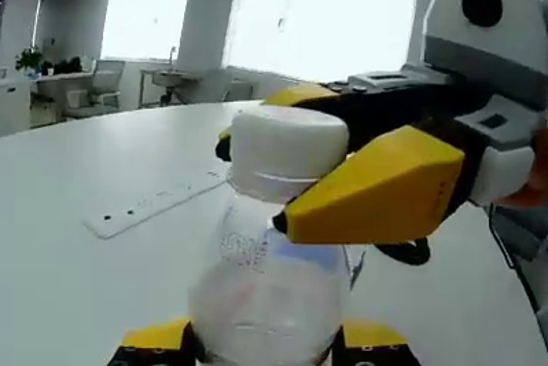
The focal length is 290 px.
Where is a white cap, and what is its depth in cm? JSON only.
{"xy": [286, 136], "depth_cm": 6.9}
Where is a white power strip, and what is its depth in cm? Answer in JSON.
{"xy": [153, 204], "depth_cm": 39.0}
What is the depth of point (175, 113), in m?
0.981
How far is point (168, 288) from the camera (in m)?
0.256
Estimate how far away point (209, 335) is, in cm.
8.9
